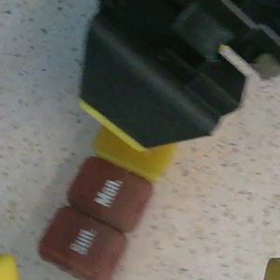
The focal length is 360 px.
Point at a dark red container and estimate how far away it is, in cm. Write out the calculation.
Location: (100, 217)
Endpoints: (76, 177), (144, 211)
Size in pixels = √((144 - 76)² + (211 - 177)²) = 76 px
True size ≈ 3.9 cm
Depth = focal length · true size / size in pixels = 360 · 3.9 / 76 = 18.5 cm
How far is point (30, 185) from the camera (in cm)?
20.7
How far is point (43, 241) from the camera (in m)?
0.17
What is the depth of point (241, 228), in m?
0.19
